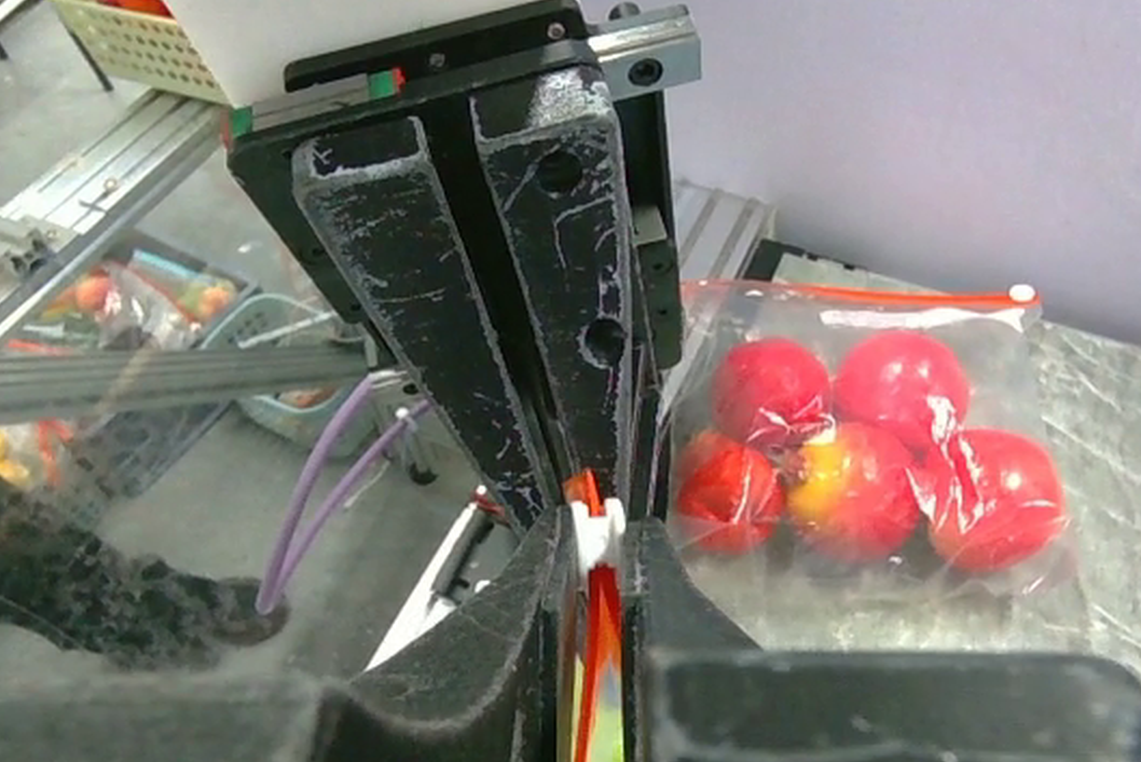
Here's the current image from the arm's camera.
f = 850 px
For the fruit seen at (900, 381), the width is 7.6 cm.
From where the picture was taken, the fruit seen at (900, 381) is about 49.1 cm away.
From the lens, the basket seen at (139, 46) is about 73.9 cm away.
